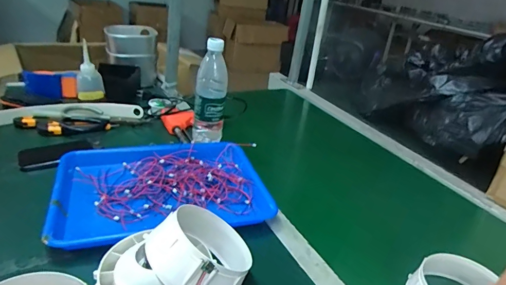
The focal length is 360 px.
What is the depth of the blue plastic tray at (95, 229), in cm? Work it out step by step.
Edges: (41, 236), (275, 201)
Actual size: about 41.0 cm
Size in pixels = sqrt((275 - 41)^2 + (236 - 201)^2) = 237 px
Depth = focal length * actual size / size in pixels = 360 * 41.0 / 237 = 62.3 cm
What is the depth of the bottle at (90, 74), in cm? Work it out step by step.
Edges: (84, 38), (88, 100)
Actual size: about 14.6 cm
Size in pixels = sqrt((88 - 84)^2 + (100 - 38)^2) = 62 px
Depth = focal length * actual size / size in pixels = 360 * 14.6 / 62 = 84.8 cm
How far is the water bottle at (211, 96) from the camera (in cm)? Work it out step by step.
Edges: (216, 37), (206, 142)
Actual size: about 22.0 cm
Size in pixels = sqrt((216 - 206)^2 + (142 - 37)^2) = 105 px
Depth = focal length * actual size / size in pixels = 360 * 22.0 / 105 = 75.4 cm
